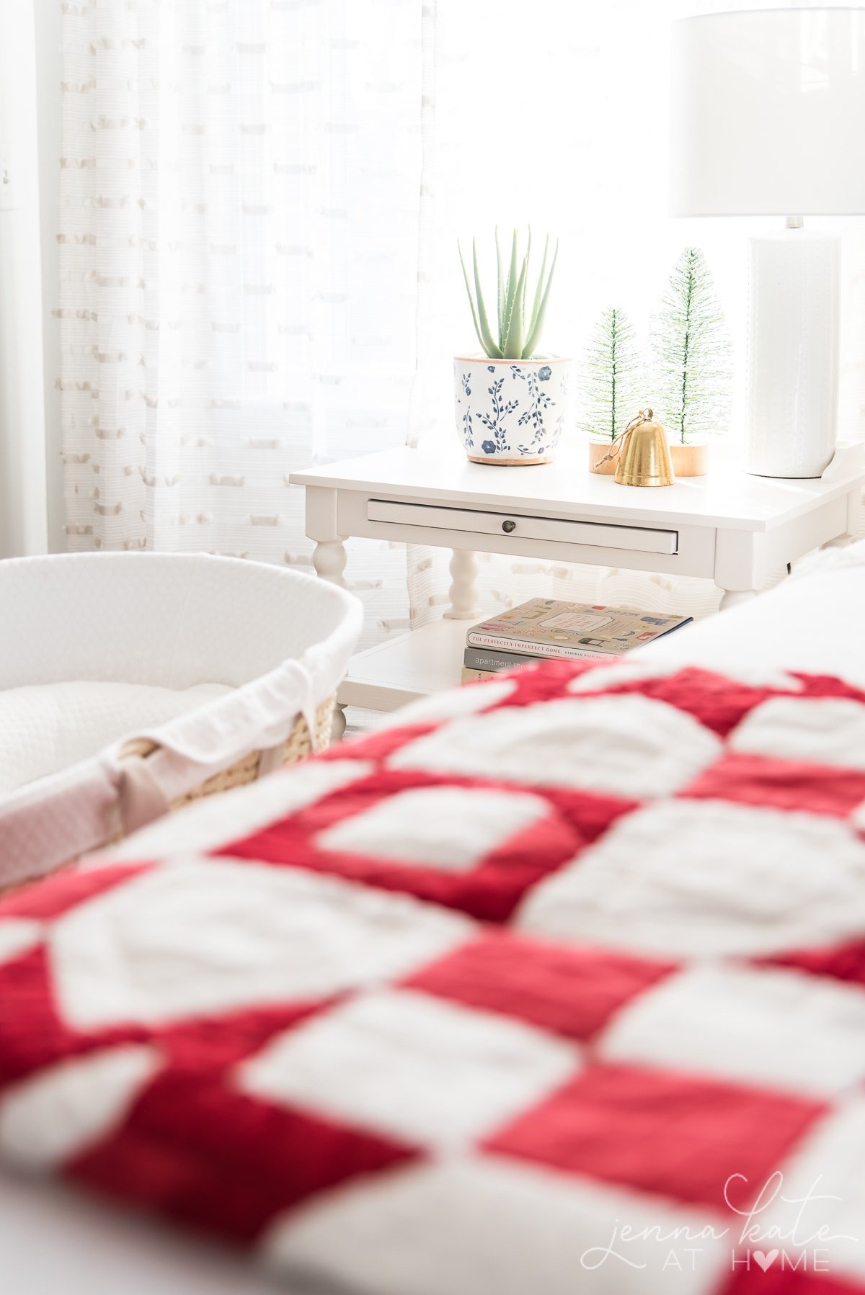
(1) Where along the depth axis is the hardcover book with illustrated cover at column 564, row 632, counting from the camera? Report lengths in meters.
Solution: 2.454 meters
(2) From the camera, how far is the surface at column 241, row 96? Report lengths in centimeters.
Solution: 284.7 centimeters
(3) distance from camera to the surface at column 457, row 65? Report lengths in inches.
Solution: 105.5 inches
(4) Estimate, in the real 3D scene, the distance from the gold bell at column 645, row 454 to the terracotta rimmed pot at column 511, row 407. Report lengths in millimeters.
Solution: 197 millimeters
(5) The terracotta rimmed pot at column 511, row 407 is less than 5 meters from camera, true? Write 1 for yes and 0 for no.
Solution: 1
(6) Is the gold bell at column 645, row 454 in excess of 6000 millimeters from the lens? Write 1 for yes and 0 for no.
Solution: 0
